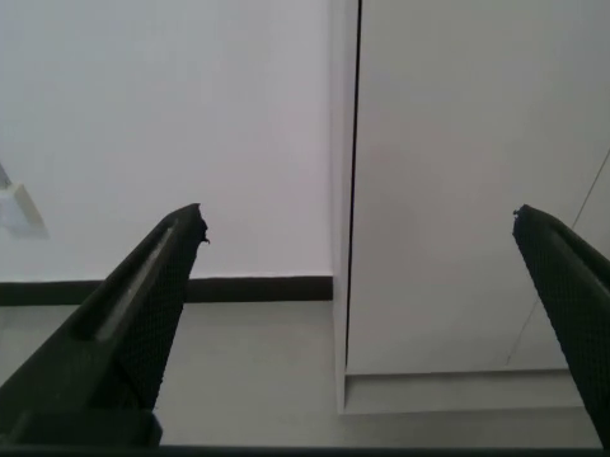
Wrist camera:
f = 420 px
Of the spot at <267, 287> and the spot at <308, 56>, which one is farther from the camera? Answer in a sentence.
In this photo, of the spot at <308, 56> and the spot at <267, 287>, the more distant one is the spot at <267, 287>.

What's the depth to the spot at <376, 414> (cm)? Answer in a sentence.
Seen from the camera, the spot at <376, 414> lies at a depth of 77.3 cm.

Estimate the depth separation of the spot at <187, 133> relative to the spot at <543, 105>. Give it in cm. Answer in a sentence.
Relative to the spot at <543, 105>, the spot at <187, 133> is further back by 33.3 cm.

